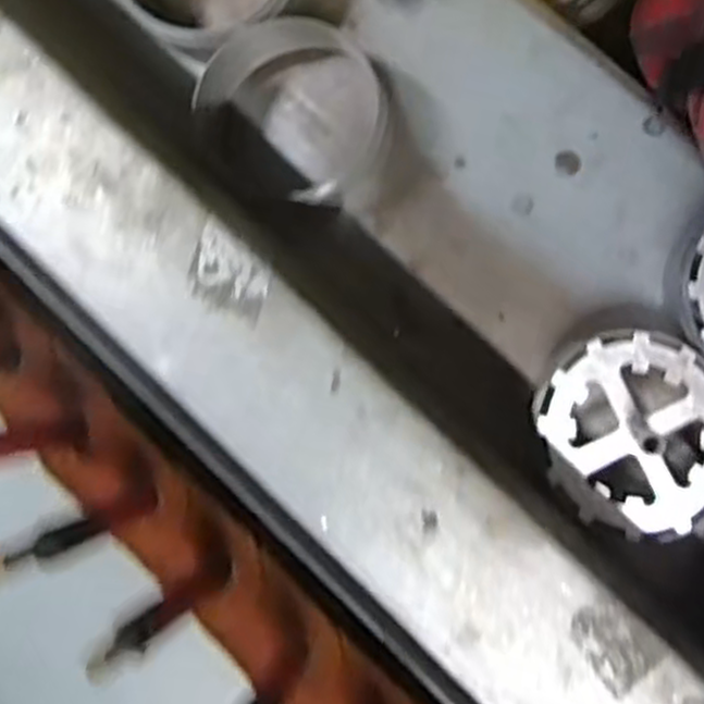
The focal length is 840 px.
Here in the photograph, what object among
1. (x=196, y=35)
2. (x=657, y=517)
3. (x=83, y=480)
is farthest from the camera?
(x=196, y=35)

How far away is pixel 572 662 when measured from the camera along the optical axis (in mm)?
452

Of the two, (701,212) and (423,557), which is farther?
(701,212)

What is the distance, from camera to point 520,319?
63.4cm

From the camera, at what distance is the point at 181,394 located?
48.1 centimetres

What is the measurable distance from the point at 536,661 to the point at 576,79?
1.326 ft

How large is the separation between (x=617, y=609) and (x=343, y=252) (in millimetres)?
323

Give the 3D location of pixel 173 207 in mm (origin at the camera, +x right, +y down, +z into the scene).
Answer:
(-99, -83, 484)

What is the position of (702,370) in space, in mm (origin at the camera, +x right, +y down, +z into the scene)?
(231, 13, 541)

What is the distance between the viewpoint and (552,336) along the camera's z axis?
0.629 m

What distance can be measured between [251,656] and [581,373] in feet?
0.841

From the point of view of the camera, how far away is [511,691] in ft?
1.518

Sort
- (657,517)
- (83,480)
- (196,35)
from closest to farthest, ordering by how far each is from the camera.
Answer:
(83,480)
(657,517)
(196,35)

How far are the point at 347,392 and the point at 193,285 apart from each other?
106 millimetres

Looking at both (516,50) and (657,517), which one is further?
(516,50)

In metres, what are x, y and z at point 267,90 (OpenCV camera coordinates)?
(-0.069, -0.210, 0.664)

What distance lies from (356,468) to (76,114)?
255 millimetres

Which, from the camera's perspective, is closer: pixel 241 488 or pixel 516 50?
pixel 241 488

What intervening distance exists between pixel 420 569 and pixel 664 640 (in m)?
0.130

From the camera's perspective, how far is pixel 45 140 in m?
0.494

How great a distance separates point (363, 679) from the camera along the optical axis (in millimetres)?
453

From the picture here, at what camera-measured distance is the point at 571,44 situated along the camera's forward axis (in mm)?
614

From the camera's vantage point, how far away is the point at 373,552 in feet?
1.554
